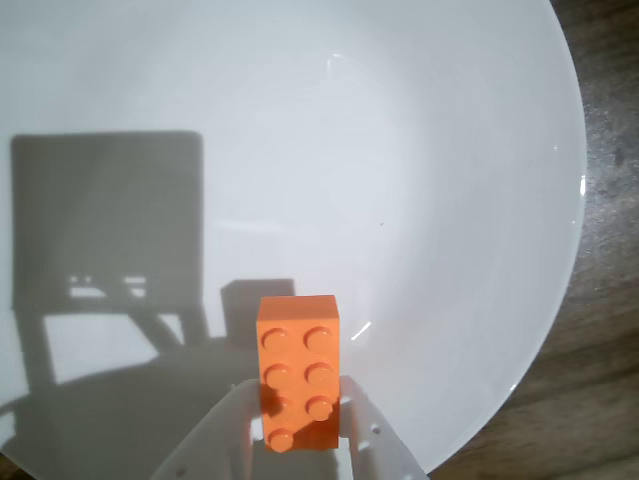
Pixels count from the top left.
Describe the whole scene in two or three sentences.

A gripper at the bottom of the view holds an orange toy brick with round studs over a shiny white dish. Dark shadows fall across the left side of the dish. A brown, wood-grained surface shows at the right edge.

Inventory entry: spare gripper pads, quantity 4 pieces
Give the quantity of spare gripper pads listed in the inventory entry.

4 pieces

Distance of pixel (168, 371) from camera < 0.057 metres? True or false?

false

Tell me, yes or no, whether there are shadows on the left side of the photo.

Yes, there are shadows there.

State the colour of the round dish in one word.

White

